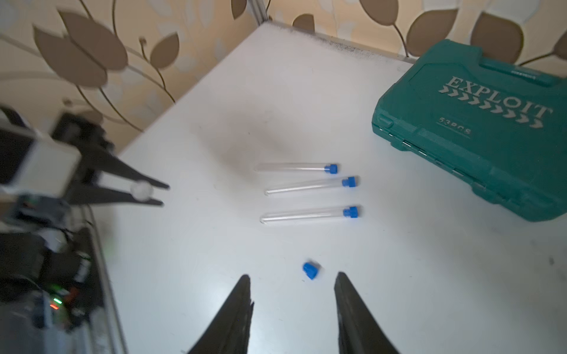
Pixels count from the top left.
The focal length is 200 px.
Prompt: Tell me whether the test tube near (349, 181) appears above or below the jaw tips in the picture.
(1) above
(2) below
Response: (1) above

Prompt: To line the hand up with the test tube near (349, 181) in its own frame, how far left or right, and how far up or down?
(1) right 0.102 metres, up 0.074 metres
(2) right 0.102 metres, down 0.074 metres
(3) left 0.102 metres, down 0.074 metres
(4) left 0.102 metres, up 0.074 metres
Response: (2) right 0.102 metres, down 0.074 metres

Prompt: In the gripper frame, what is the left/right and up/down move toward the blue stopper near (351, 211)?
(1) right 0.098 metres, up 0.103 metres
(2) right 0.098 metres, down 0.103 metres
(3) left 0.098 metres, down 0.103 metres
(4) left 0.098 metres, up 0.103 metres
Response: (2) right 0.098 metres, down 0.103 metres

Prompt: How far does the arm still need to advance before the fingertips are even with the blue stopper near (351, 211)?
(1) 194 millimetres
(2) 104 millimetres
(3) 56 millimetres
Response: (1) 194 millimetres

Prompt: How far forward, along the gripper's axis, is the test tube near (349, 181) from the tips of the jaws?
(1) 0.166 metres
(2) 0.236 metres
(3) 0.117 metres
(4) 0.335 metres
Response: (2) 0.236 metres

